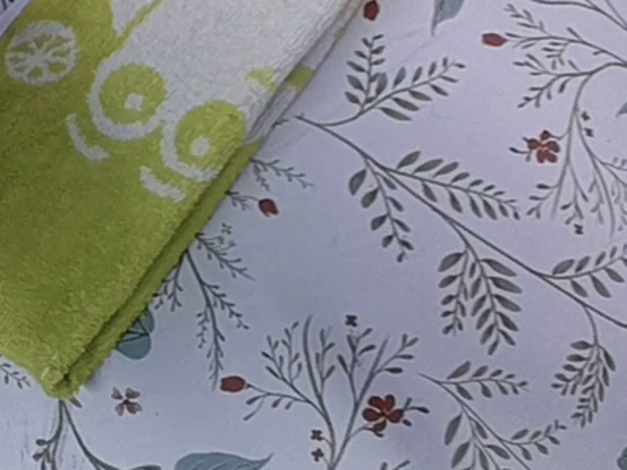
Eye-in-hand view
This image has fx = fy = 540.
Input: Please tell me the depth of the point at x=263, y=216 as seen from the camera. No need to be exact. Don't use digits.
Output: seven inches
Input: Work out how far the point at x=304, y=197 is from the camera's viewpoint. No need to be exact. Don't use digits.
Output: seven inches
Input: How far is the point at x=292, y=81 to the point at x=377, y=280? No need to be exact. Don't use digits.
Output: three inches
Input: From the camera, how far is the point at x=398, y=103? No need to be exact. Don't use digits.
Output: eight inches
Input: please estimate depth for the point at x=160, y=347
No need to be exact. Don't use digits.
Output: seven inches
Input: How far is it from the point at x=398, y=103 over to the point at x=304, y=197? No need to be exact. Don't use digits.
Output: two inches
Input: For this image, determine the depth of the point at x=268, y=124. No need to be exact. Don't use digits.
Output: seven inches
